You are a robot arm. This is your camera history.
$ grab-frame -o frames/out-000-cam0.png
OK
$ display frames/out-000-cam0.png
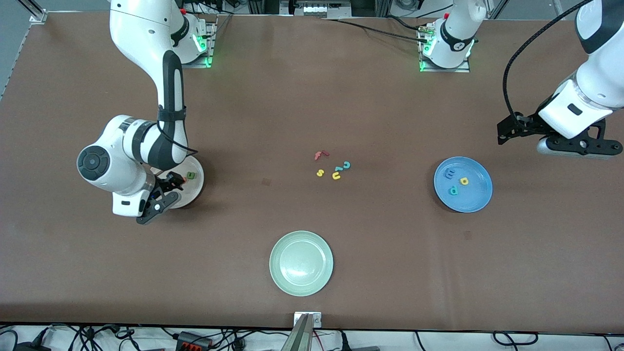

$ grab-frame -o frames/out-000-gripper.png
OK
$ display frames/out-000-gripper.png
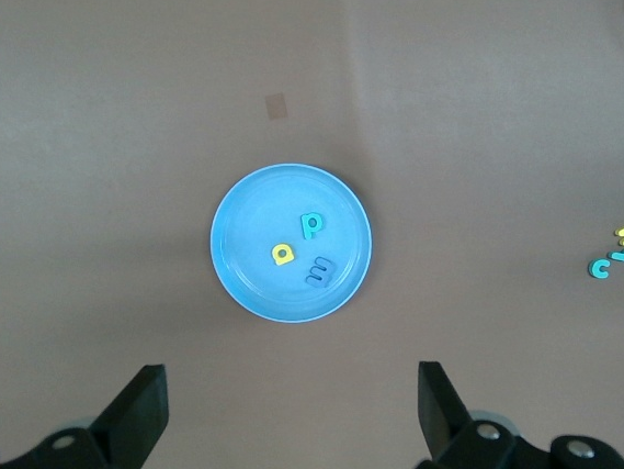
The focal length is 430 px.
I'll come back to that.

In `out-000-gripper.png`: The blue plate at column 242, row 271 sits 39 centimeters from the gripper's fingertips.
